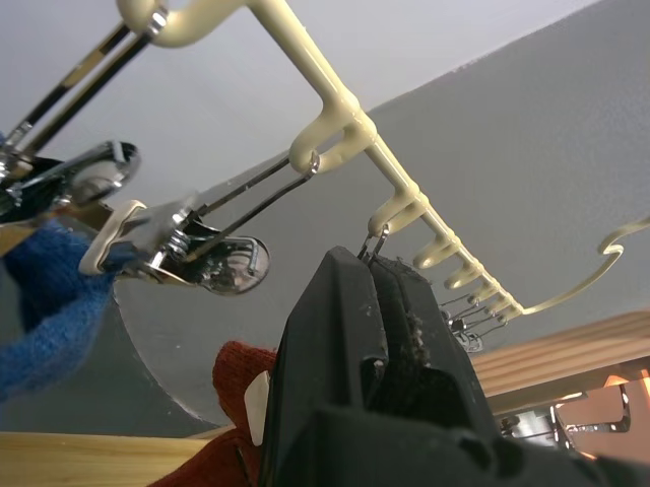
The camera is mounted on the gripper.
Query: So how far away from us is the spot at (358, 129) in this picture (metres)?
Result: 0.13 metres
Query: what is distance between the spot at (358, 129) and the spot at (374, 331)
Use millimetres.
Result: 83 millimetres
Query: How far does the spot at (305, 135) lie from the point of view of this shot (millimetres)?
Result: 134 millimetres
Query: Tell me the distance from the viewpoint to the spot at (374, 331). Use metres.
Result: 0.07 metres
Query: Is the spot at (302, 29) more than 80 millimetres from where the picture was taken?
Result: yes
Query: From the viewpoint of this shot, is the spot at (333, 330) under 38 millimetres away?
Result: no
